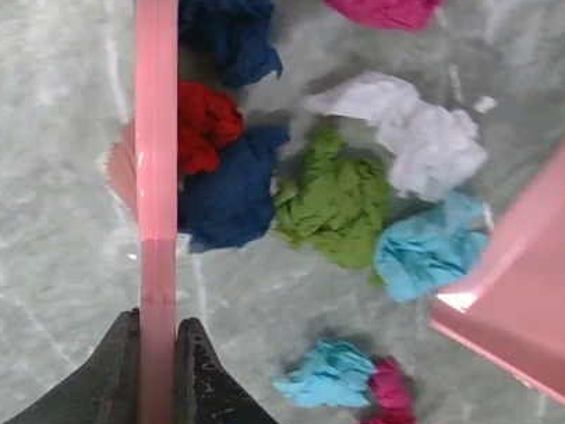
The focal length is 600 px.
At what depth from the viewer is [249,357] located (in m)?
0.31

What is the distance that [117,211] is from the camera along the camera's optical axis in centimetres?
27.0

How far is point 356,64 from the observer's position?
250 millimetres

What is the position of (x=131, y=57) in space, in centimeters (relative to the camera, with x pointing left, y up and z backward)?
(6.1, 6.3, -24.3)

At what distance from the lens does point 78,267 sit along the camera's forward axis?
0.28 meters

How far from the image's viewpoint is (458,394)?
32.0 cm

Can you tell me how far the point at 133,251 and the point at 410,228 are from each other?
124mm

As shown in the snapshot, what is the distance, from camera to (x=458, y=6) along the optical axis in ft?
0.80

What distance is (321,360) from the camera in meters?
0.29

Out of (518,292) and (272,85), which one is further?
(518,292)

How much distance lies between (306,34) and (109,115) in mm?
87

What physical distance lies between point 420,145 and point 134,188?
0.394ft

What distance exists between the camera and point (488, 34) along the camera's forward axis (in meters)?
0.25

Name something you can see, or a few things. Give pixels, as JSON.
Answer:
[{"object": "pink brush", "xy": [156, 127]}]

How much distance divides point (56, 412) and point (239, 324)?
0.22 metres

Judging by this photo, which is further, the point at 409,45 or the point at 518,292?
the point at 518,292

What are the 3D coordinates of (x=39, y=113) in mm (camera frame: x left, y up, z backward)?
(104, 43, -250)

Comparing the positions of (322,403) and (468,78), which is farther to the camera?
(322,403)
